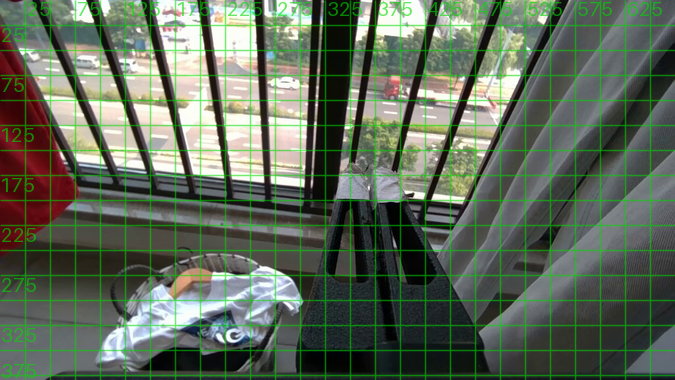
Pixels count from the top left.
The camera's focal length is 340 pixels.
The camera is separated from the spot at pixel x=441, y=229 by 106.9cm.
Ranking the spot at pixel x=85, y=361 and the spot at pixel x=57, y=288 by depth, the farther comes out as the spot at pixel x=57, y=288.
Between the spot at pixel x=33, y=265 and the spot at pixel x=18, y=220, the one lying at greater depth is the spot at pixel x=33, y=265.
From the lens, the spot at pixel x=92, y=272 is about 107.3cm away.
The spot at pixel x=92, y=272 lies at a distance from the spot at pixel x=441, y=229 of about 111.1cm.
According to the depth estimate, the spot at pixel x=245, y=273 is 84.7cm from the camera.
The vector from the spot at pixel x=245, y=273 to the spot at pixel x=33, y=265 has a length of 77.6cm.
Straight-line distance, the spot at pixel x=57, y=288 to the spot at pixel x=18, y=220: 68.4cm.
